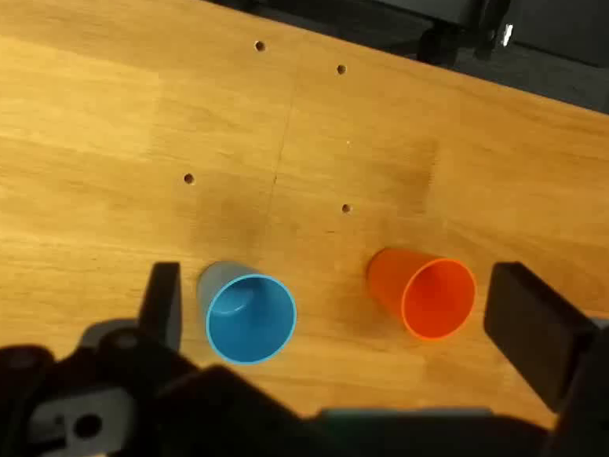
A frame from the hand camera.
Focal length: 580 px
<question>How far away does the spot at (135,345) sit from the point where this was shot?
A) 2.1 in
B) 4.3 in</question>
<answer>B) 4.3 in</answer>
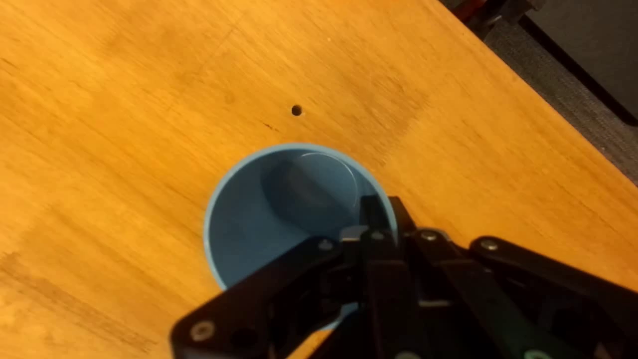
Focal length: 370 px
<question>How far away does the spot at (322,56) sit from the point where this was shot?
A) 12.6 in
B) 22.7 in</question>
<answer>A) 12.6 in</answer>
